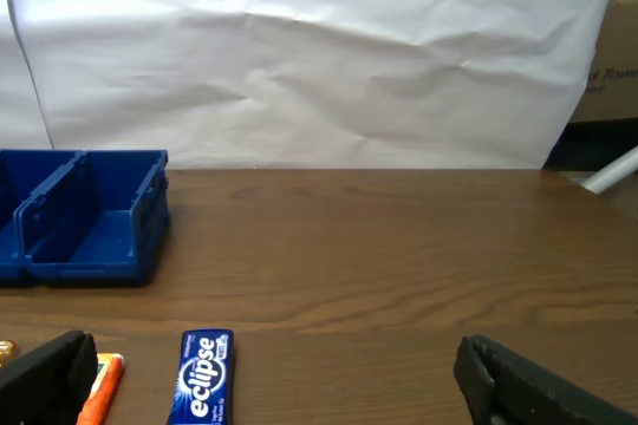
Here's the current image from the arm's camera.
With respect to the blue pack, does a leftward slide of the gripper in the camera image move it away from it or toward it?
toward it
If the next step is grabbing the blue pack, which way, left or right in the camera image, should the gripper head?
left
